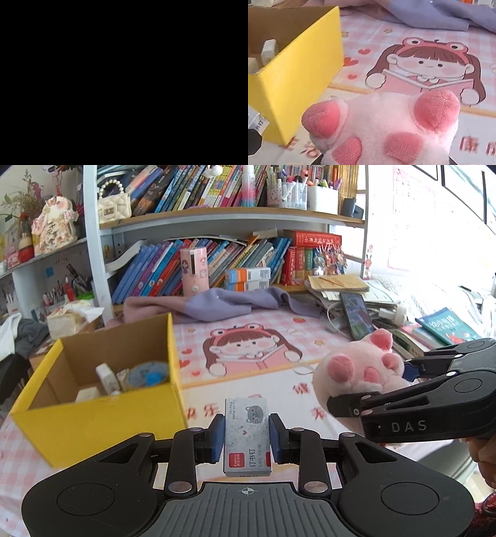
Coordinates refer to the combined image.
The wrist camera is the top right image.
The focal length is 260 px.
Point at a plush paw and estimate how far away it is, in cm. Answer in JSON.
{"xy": [387, 158], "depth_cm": 10.3}
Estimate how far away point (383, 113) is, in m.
0.114
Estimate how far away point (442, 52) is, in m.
0.518
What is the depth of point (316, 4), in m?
0.644
